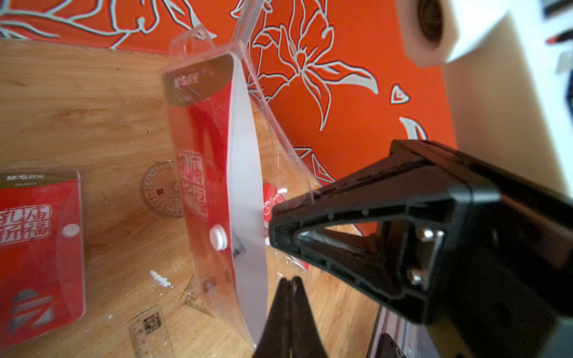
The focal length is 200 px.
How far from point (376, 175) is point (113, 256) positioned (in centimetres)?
29.5

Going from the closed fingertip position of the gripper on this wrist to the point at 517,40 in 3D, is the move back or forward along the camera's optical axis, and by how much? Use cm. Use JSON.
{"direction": "back", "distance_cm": 2.7}

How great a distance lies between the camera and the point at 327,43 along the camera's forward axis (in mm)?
487

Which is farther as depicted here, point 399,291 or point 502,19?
point 399,291

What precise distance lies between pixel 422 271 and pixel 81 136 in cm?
41.2

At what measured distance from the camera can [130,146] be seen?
313mm

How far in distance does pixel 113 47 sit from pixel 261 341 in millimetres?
575

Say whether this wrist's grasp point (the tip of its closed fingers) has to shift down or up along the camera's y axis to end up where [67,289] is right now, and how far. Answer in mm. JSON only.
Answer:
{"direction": "down", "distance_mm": 55}

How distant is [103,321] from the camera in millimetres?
202

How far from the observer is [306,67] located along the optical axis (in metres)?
0.535

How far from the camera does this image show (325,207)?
0.093 meters

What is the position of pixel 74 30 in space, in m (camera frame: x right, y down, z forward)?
(-0.384, -0.238, 0.356)

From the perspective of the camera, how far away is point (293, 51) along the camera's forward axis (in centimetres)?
54.2

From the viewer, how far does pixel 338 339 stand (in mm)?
322

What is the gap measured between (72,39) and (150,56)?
119 millimetres

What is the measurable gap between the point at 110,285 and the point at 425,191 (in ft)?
0.999

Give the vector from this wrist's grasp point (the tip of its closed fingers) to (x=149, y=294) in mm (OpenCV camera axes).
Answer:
(-162, 80, 135)

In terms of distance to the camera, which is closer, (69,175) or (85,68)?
(69,175)

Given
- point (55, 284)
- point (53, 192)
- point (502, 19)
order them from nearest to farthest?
point (502, 19), point (55, 284), point (53, 192)

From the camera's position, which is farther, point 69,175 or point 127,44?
point 127,44

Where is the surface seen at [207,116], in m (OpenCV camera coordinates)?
(-0.040, -0.026, 0.098)

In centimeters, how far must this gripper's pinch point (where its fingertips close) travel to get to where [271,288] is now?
23.1

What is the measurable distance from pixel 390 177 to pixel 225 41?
0.648 m

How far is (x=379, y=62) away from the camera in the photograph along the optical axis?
438 millimetres

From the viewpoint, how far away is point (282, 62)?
0.568 m

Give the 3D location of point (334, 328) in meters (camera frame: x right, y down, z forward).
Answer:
(0.073, 0.239, 0.329)

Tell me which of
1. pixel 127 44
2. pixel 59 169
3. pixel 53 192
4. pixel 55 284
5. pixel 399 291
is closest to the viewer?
pixel 399 291
